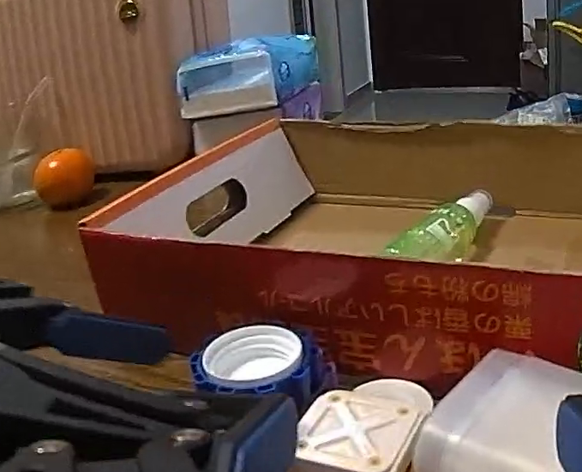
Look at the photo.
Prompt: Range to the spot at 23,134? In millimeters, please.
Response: 646 mm.

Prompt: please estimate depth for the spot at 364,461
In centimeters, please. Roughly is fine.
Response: 19 cm.

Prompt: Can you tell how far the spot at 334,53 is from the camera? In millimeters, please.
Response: 4214 mm.

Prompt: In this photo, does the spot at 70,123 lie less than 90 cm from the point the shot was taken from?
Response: Yes.

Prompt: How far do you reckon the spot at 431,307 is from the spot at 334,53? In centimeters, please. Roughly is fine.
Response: 417 cm.

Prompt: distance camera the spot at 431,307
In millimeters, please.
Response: 247 mm.

